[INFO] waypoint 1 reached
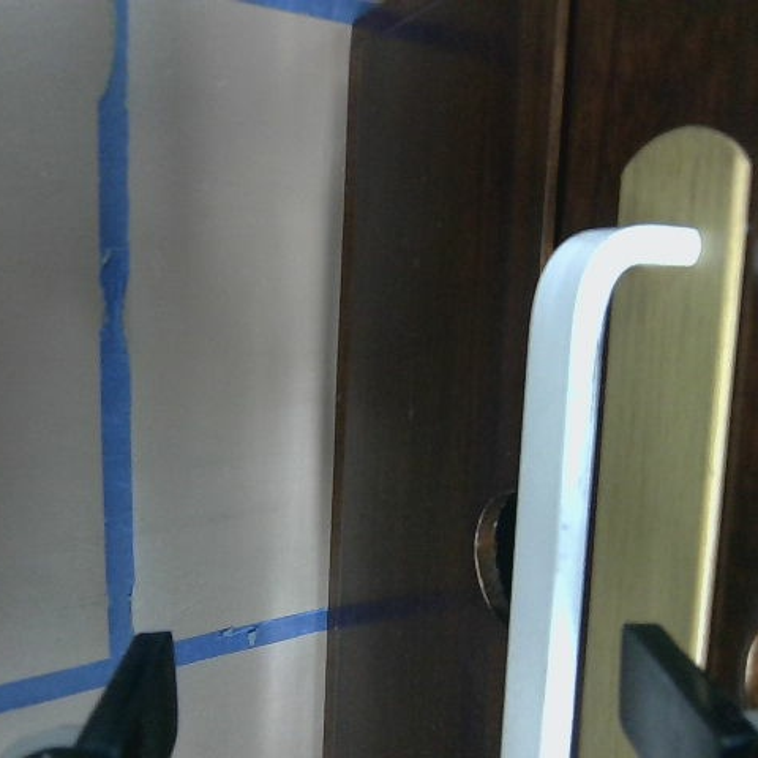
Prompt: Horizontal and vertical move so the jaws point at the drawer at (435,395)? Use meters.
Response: 0.020 to the right, 0.044 up

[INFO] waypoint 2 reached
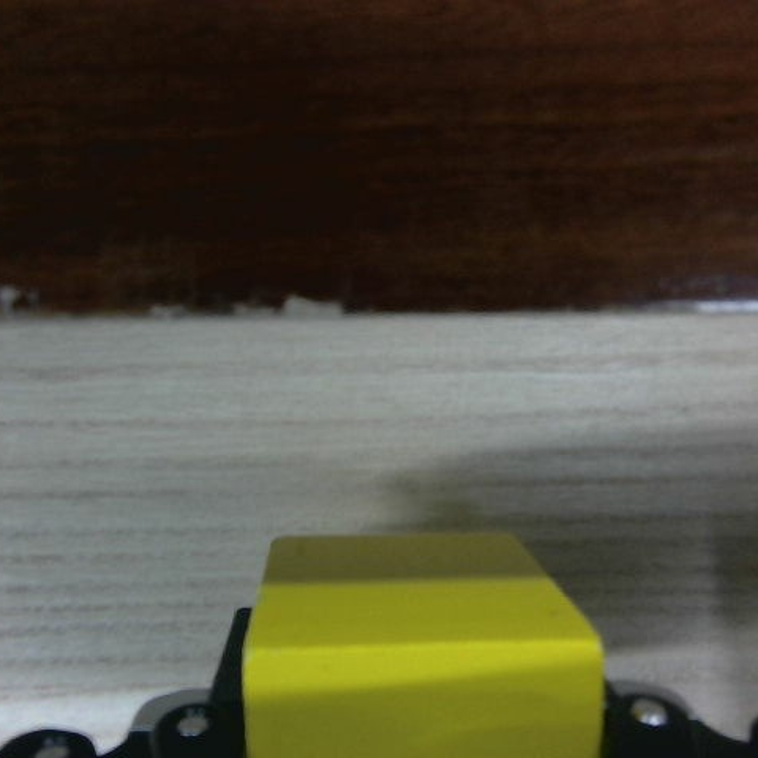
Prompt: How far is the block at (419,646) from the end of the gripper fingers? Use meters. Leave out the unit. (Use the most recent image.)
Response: 0.063

